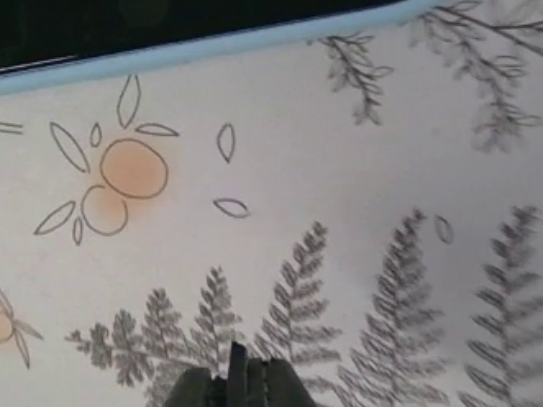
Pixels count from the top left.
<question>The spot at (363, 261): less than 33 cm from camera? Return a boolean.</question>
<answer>True</answer>
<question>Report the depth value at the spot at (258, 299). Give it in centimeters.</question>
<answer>Estimated at 13.7 cm.</answer>
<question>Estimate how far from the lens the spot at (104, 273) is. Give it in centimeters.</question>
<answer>The camera is 13.6 cm from the spot at (104, 273).</answer>
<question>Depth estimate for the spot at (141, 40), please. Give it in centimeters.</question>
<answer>Roughly 11.4 cm.</answer>
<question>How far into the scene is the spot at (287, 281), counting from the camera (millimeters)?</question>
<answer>I'd estimate 135 mm.</answer>
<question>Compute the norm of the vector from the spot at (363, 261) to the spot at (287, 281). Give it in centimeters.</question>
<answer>approx 1.5 cm</answer>
